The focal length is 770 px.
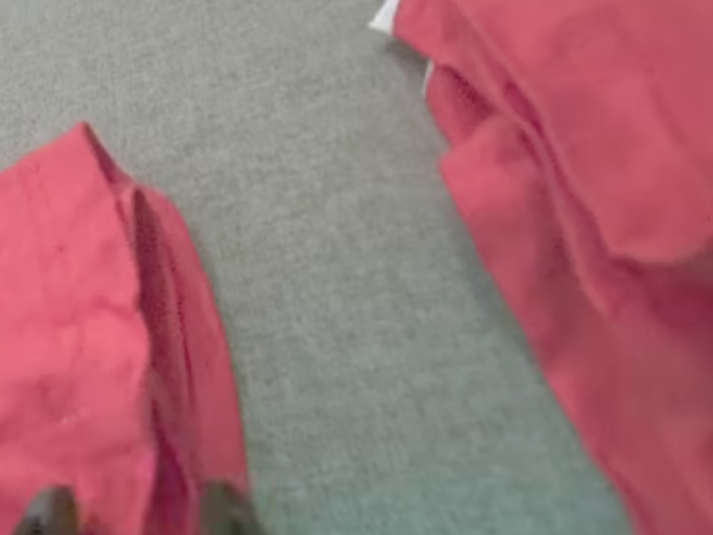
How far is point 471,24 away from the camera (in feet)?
0.449

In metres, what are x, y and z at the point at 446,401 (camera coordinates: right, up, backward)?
(0.014, -0.020, -0.125)

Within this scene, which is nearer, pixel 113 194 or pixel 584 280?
pixel 584 280

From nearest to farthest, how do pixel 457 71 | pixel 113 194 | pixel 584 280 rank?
pixel 584 280, pixel 113 194, pixel 457 71

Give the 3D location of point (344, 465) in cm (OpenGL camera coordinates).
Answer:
(-0.1, -2.9, -11.8)

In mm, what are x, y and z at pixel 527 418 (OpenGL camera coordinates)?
(24, -22, -121)

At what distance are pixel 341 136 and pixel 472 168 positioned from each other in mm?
42

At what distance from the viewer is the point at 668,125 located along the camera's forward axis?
0.353ft

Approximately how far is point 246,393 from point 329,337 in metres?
0.017

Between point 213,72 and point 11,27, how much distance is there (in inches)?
3.60

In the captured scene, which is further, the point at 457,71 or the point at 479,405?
the point at 457,71

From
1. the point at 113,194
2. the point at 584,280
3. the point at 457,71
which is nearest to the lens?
the point at 584,280

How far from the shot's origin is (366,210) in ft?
0.504

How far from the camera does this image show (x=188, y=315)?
132mm

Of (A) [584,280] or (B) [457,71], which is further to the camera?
(B) [457,71]

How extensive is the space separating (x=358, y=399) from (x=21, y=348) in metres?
0.054

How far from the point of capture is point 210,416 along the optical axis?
4.72 inches

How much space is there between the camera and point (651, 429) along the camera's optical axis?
4.21 inches

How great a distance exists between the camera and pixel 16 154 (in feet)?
0.602

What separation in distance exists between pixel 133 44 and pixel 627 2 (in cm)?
12.8

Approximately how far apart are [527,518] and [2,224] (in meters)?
0.103

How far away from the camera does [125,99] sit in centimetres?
19.3

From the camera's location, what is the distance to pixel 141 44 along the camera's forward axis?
21.1 cm
